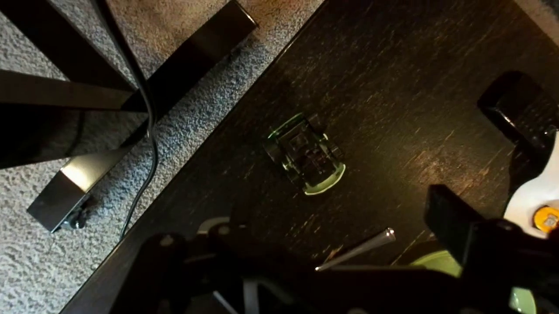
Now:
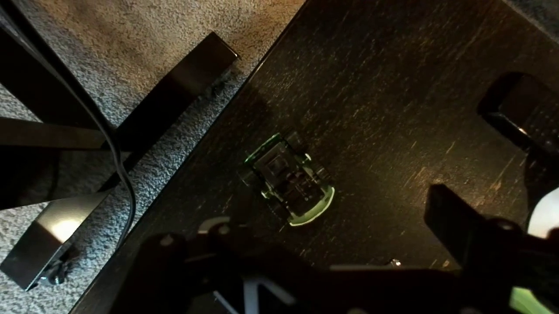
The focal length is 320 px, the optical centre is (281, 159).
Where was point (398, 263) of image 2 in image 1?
[392, 232]
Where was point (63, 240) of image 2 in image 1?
[85, 191]
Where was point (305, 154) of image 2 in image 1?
[323, 134]
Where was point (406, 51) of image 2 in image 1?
[421, 44]
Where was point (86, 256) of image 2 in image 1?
[103, 205]
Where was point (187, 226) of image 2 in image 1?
[213, 189]
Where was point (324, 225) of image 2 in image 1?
[332, 194]
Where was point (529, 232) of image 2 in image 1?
[507, 212]
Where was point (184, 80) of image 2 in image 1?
[204, 46]
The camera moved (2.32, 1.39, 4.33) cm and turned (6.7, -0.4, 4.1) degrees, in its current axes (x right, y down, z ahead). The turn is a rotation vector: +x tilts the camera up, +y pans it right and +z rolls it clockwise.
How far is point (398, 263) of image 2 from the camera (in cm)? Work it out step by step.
Match in image 1: (392, 232)
Lens distortion: small
Corrected for the turn = (392, 232) rotated by (-6.7, 0.4, -4.1) degrees = (405, 264)
Shift in x = 405 - 398 = 7 px, too small to triangulate
Depth ≈ 33.0 cm
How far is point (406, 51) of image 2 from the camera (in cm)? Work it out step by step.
Match in image 1: (421, 44)
Lens distortion: small
Corrected for the turn = (421, 44) rotated by (-6.7, 0.4, -4.1) degrees = (412, 75)
Shift in y = 75 - 51 = 24 px
Pixels from centre = 75 - 159 = -84 px
Depth = (focal length * move down - pixels from centre * move ahead) / shift = (320 * 1.39 - (-84) * 4.33) / 24 = (444.8 - (-363.72)) / 24 = 808.52 / 24 = 33.7 cm
